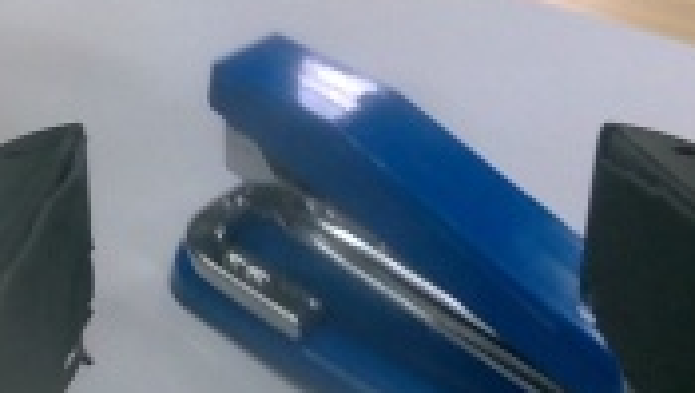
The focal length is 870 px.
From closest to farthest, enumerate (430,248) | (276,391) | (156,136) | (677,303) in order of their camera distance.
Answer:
(677,303)
(430,248)
(276,391)
(156,136)

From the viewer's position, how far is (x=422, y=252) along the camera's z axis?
17.9 centimetres

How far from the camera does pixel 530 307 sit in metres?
0.17

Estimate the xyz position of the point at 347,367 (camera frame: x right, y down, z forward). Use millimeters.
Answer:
(-1, 37, 192)

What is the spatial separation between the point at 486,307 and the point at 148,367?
8.1 centimetres

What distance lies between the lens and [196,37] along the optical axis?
0.34 m

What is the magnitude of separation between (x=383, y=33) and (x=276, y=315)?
171 millimetres

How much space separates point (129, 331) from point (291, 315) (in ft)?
0.15

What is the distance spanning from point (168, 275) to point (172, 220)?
2.3cm

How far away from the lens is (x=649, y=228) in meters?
0.09

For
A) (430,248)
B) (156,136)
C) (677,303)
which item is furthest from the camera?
(156,136)

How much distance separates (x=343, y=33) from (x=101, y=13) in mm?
105

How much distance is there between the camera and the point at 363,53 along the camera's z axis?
0.33 metres

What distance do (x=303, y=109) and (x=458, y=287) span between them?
0.05 meters

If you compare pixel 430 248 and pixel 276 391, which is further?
pixel 276 391

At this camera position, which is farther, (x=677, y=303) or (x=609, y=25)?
(x=609, y=25)

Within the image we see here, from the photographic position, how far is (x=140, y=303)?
0.22 metres

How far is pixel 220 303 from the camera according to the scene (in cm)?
20.9

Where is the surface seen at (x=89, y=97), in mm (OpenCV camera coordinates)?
(-93, -35, 300)

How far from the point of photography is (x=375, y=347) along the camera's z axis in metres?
0.20

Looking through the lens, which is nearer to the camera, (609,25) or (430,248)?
(430,248)

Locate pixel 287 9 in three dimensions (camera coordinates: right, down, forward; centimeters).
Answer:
(-2.6, -7.9, 35.7)

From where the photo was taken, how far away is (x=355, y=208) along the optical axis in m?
0.19
